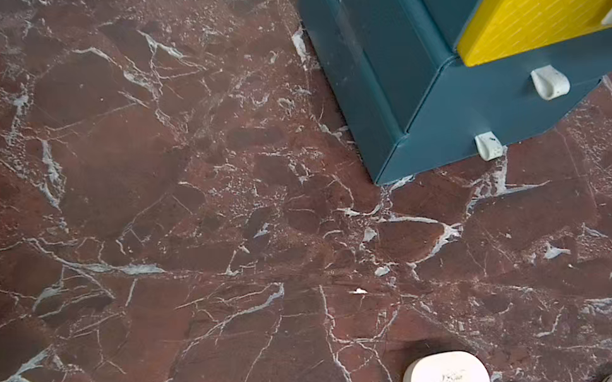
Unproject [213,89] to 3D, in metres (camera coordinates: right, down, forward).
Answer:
(-0.092, -0.090, 0.418)

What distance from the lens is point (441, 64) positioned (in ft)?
0.88

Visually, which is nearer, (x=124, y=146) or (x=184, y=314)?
(x=184, y=314)

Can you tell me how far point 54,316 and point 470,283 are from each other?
340 mm

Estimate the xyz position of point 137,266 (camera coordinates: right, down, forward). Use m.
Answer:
(-0.139, 0.058, 0.332)

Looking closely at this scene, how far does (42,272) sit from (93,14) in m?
0.26

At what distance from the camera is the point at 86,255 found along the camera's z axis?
1.081 ft

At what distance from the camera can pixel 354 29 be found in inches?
14.07

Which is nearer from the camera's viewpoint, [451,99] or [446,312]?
[451,99]

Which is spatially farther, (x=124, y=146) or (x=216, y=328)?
(x=124, y=146)

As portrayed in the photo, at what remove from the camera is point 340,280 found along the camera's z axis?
35.3 cm

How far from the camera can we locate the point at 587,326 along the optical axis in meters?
0.37

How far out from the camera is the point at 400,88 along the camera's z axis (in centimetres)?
31.3

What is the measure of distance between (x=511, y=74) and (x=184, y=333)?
289 mm

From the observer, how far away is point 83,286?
318mm

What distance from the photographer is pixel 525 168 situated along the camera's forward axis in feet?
1.41

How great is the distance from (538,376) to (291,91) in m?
0.32
